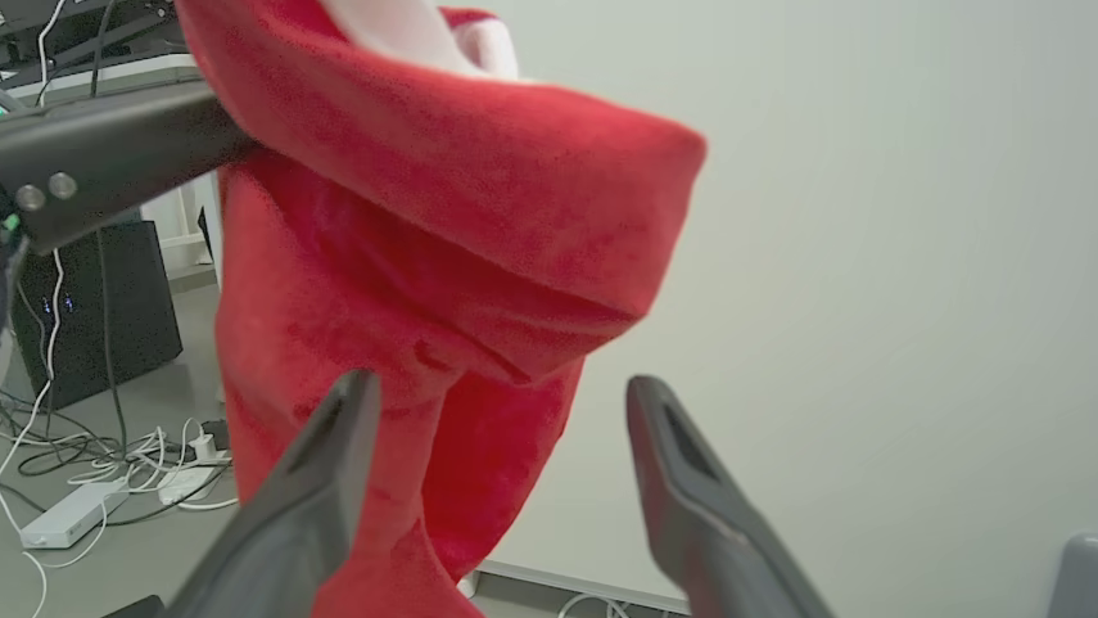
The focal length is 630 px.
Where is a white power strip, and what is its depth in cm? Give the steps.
Position in the image: (69, 515)
Endpoints: (30, 549), (126, 478)
Size in pixels = √((126 - 30)² + (549 - 478)²) = 119 px
True size ≈ 21.5 cm
Depth = focal length × true size / size in pixels = 630 × 21.5 / 119 = 113.8 cm
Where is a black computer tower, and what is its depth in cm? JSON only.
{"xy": [141, 311], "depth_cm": 206.0}
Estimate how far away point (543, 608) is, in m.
0.88
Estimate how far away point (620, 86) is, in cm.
60.2
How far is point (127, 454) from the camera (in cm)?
139.7
